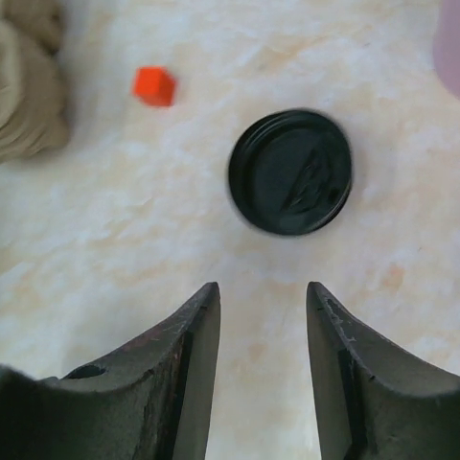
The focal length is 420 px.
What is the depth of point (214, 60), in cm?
36.6
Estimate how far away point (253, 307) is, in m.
0.313
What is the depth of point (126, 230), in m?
0.356
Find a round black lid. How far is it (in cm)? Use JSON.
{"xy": [289, 163], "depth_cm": 30.3}
